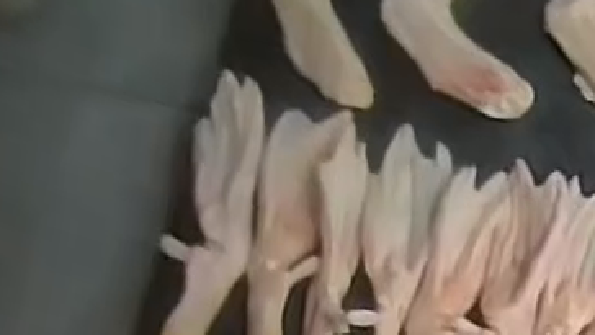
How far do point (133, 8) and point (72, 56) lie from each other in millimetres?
68

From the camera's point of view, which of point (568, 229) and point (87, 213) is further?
point (87, 213)

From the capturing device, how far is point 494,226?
0.58 meters

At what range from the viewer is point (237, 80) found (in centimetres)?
62.1

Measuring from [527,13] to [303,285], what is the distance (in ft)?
0.64

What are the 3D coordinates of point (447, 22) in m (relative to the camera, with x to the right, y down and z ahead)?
(0.081, -0.079, 0.618)

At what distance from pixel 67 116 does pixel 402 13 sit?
0.20m

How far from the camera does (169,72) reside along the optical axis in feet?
2.47

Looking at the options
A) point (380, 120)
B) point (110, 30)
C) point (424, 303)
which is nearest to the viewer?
point (424, 303)

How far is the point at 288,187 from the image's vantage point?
1.931 feet

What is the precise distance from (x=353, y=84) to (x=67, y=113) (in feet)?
0.57

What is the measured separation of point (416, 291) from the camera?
56.5cm

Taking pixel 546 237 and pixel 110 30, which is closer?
pixel 546 237

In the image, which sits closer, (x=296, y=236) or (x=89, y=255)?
(x=296, y=236)

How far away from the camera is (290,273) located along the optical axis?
57.0 cm

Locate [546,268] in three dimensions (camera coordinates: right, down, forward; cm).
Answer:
(12.4, 5.0, 56.2)

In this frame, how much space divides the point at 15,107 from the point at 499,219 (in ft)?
0.96

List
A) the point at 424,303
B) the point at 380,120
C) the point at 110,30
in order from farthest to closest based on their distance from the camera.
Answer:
the point at 110,30 → the point at 380,120 → the point at 424,303

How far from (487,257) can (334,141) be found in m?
0.10

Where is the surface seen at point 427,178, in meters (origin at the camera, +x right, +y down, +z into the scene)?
(0.069, 0.006, 0.601)

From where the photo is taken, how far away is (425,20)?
0.62 m

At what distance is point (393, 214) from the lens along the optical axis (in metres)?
0.59

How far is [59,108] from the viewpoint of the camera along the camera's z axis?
2.170 feet
